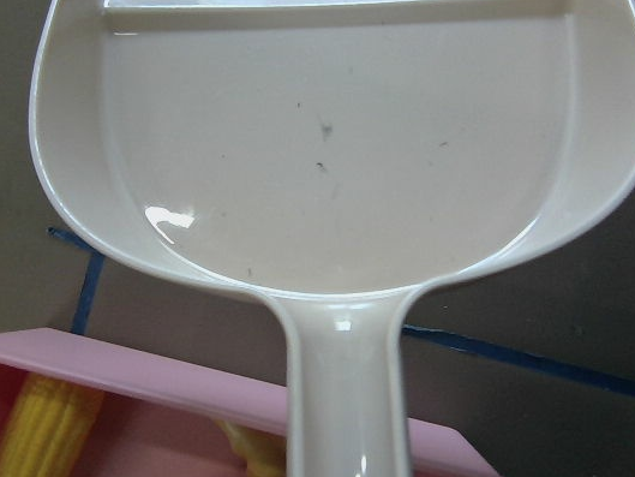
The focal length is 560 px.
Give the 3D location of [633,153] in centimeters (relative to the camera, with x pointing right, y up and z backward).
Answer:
(10.7, 2.9, -19.0)

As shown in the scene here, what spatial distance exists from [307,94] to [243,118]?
2.8cm

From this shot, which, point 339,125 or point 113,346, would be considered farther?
point 113,346

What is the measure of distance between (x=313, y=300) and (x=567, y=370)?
0.929ft

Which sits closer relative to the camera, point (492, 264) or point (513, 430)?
point (492, 264)

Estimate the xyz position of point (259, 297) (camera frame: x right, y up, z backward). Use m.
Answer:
(-0.016, -0.016, -0.153)

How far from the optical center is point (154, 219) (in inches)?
8.37

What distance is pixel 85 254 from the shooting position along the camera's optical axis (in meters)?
0.388

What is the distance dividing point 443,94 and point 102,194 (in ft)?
0.456

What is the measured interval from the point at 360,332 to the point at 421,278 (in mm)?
63

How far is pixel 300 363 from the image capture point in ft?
0.455

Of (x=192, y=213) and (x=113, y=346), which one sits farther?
(x=113, y=346)

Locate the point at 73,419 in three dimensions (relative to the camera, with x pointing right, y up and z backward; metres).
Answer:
(-0.148, -0.110, -0.339)

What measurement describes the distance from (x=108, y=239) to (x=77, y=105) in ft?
0.235

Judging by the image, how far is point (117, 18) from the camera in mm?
240

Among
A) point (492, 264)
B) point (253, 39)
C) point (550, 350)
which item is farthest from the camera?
point (550, 350)

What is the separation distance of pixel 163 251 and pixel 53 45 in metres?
0.095

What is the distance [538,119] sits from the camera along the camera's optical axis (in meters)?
0.223

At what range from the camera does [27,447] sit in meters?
0.336

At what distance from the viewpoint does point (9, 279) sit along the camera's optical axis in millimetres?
390

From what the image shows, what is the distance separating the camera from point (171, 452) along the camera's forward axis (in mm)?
377

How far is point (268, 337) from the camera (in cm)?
38.0

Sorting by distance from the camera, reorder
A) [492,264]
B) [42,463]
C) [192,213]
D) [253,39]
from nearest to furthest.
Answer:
1. [492,264]
2. [192,213]
3. [253,39]
4. [42,463]
